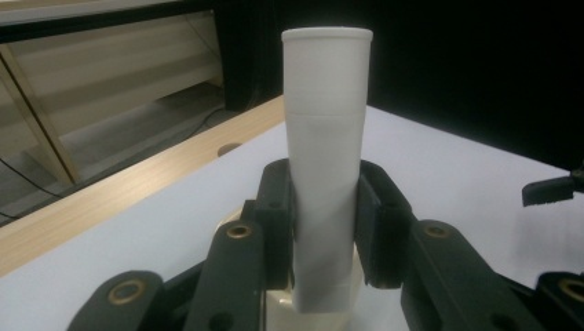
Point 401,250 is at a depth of 7.7 cm.
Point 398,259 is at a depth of 7.7 cm.
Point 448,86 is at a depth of 60.1 cm.
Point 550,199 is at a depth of 28.0 cm.
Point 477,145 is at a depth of 46.1 cm.
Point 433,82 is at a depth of 61.7 cm.
